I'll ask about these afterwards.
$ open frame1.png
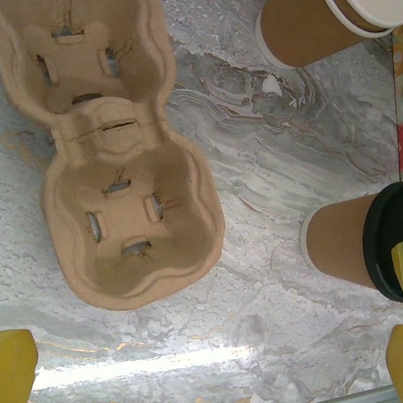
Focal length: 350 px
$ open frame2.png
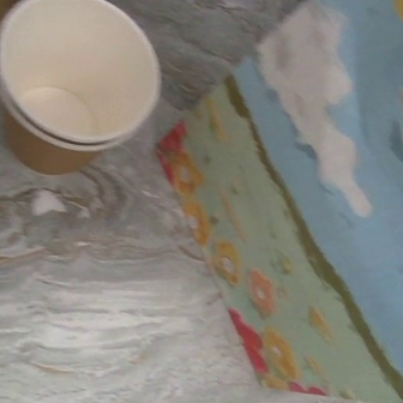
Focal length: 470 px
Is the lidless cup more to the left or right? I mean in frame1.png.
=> Right.
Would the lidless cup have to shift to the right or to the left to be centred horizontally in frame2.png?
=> Right.
